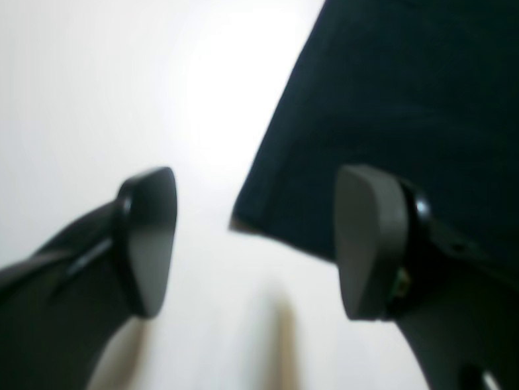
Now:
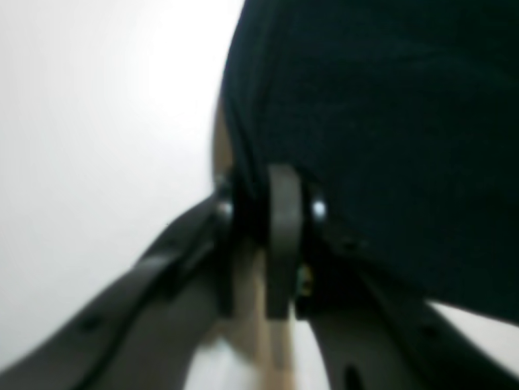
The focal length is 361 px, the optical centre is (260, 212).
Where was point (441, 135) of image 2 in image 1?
[437, 171]
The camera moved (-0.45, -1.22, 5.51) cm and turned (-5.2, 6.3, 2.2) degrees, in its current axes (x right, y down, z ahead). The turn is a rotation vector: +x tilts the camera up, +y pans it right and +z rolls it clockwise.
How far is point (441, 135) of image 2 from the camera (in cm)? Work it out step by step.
In image 1: (437, 171)
Lens distortion: small
Without the rotation = (437, 171) rotated by (5.2, -6.3, -2.2) degrees = (390, 134)
Disparity in x = 390 − 441 = -51 px
Pixels from centre = 390 − 260 = 130 px
Depth = (focal length × move right − pixels from centre × move ahead) ÷ disparity = (361 × (-0.45) − 130 × 5.51) ÷ (-51) = (-162.45 − 716.3) ÷ (-51) = -878.75 ÷ (-51) = 17.2 cm
